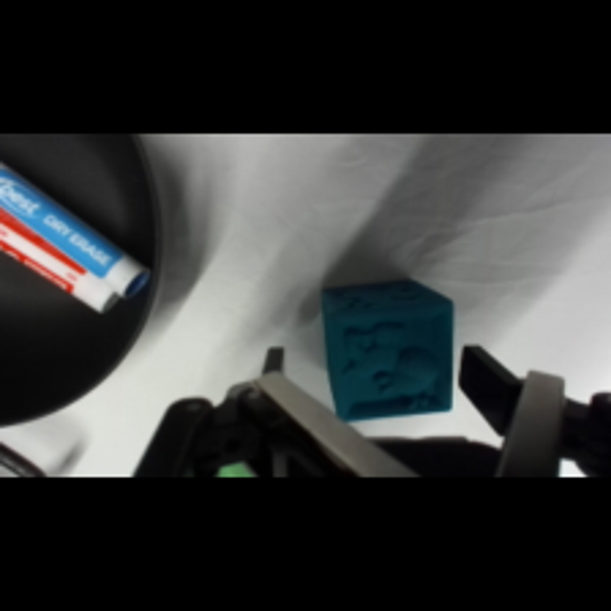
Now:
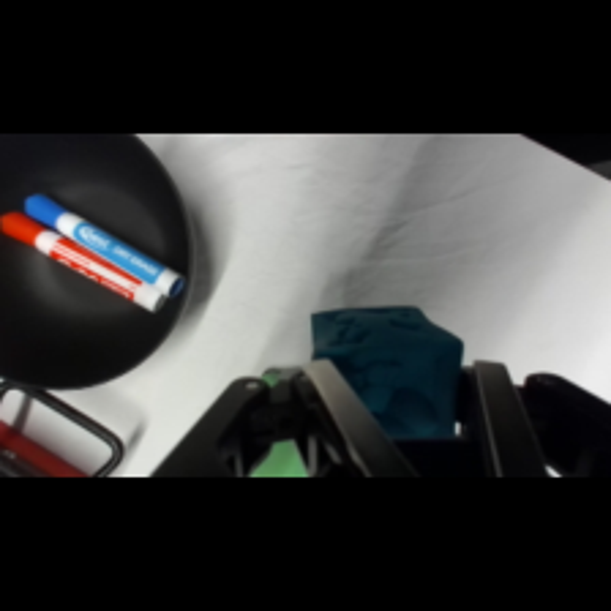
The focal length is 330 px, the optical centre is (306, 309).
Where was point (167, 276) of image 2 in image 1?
[124, 268]
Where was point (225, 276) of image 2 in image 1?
[208, 272]
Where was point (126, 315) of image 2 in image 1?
[66, 308]
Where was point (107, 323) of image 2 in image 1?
[38, 316]
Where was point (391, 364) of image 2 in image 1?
moved
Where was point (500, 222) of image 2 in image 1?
[583, 249]
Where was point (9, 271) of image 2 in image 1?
out of view
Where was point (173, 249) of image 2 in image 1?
[137, 227]
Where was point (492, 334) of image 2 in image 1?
hidden
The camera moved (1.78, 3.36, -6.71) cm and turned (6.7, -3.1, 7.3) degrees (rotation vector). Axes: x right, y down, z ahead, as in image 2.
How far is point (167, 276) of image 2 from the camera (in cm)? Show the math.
Same point in image 1: (124, 268)
Lens distortion: small
Without the rotation = (124, 268) rotated by (-6.7, 3.1, -7.3) degrees = (146, 329)
Parallax in y = 329 - 276 = 53 px
Pixels from centre = 329 - 309 = 20 px
Depth = (focal length * move down - pixels from centre * move ahead) / parallax = (330 * 3.36 - 20 * (-6.71)) / 53 = (1108.8 - (-134.2)) / 53 = 1243 / 53 = 23.5 cm
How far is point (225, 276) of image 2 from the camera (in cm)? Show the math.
Same point in image 1: (208, 272)
Lens distortion: small
Without the rotation = (208, 272) rotated by (-6.7, 3.1, -7.3) degrees = (226, 322)
Parallax in y = 322 - 276 = 46 px
Pixels from centre = 322 - 309 = 13 px
Depth = (focal length * move down - pixels from centre * move ahead) / parallax = (330 * 3.36 - 13 * (-6.71)) / 46 = (1108.8 - (-87.23)) / 46 = 1196.03 / 46 = 26.0 cm
